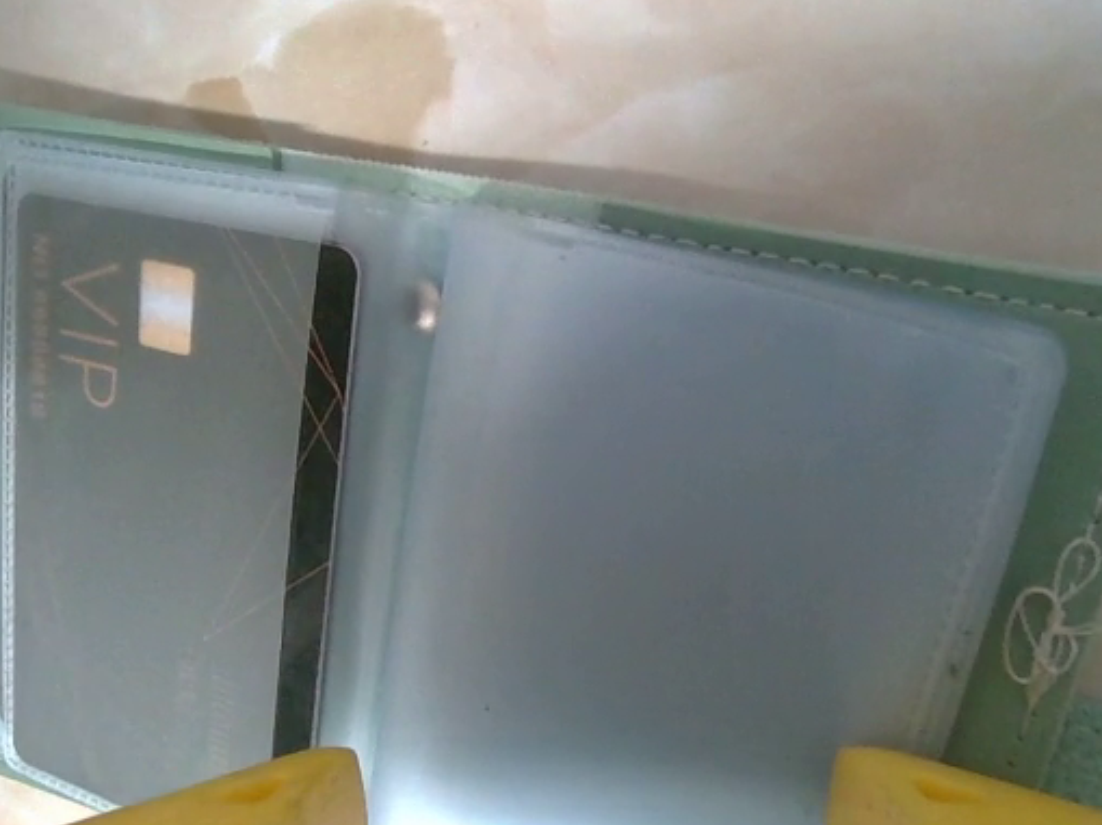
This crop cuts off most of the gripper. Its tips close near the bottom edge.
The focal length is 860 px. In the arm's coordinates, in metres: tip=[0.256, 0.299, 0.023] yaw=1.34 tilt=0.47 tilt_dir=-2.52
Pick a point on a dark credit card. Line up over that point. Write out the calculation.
Dark credit card: pixel (182, 351)
Spot straight below the gripper: (623, 756)
Offset right in the picture ≈ -0.057 m
Offset up in the picture ≈ 0.047 m
Picture right, in the arm's axes = (cos(yaw), sin(yaw)) = (cos(1.34), sin(1.34)) = (0.229, 0.973)
Picture up, in the arm's axes = (-sin(yaw), cos(yaw)) = (-0.973, 0.229)
Move = offset right × picture right + offset up × picture up = -0.057 × (0.229, 0.973) + 0.047 × (-0.973, 0.229) = (-0.059, -0.045) m
Target = tip + move = (0.256, 0.299) + (-0.059, -0.045) = (0.197, 0.254) m
Length of the move = √((-0.059)² + (-0.045)²) = 0.074 m
Already lined up (within 0.02 m)? 0.074 ≥ 0.02, so no
